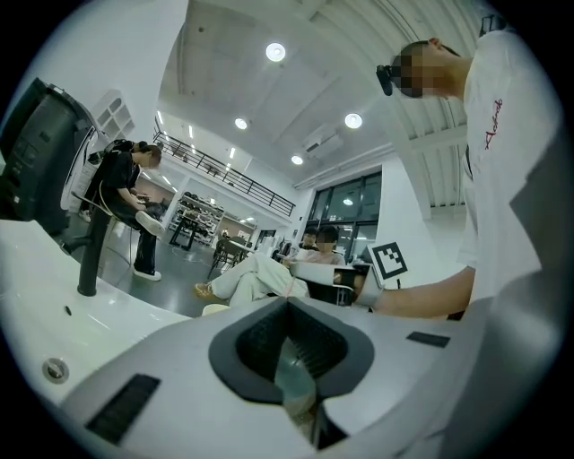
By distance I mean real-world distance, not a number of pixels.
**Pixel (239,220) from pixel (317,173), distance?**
About 4.54 metres

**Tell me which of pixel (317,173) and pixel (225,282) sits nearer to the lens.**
Pixel (225,282)

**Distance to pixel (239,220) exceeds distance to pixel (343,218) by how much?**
About 2.37 metres

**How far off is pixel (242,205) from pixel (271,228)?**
About 2.20 metres

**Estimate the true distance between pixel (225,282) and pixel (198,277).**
About 1.13 metres

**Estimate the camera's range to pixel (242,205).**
About 5.85 metres

